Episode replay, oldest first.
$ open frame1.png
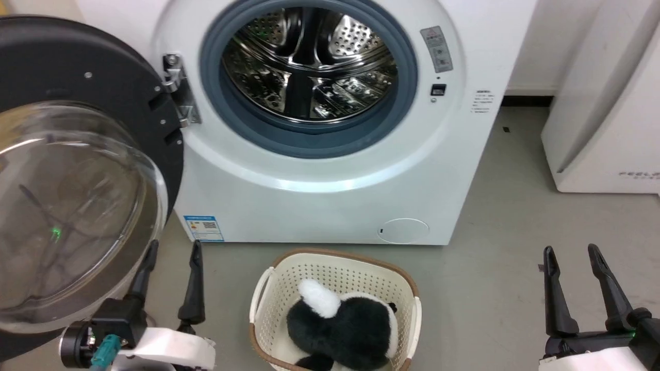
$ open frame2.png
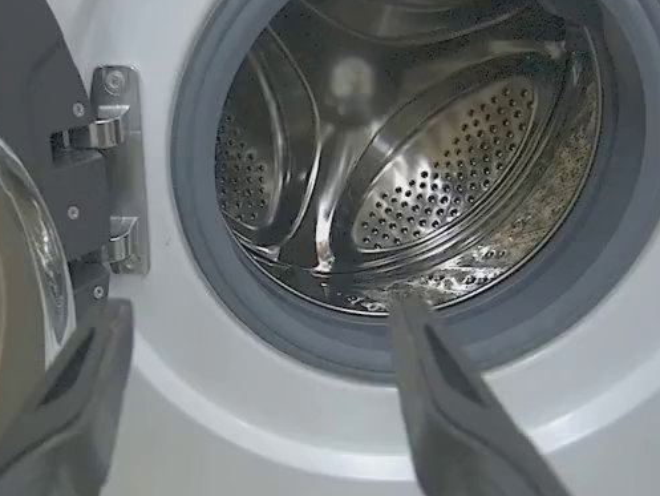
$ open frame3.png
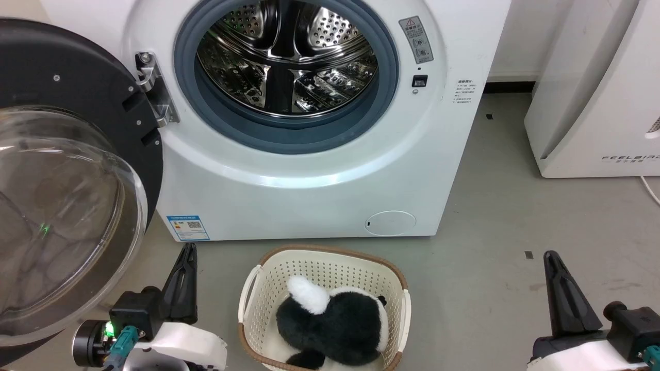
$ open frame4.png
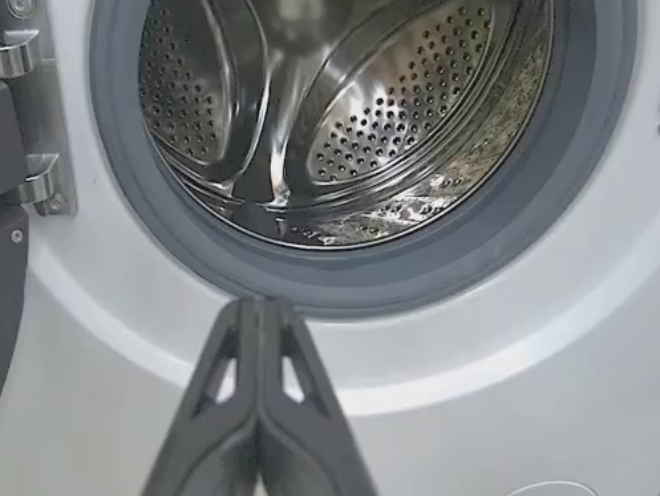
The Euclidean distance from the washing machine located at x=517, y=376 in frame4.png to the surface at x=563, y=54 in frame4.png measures 23.7 centimeters.
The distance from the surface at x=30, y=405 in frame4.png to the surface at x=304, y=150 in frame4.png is 47.0 centimeters.
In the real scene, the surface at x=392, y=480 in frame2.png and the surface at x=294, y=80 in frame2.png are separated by 47.8 centimeters, point to point.
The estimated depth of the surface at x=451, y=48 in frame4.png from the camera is 77.3 centimeters.
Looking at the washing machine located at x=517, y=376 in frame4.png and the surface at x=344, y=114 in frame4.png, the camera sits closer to the washing machine located at x=517, y=376 in frame4.png.
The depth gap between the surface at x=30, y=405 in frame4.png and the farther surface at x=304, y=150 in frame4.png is 35.6 centimeters.
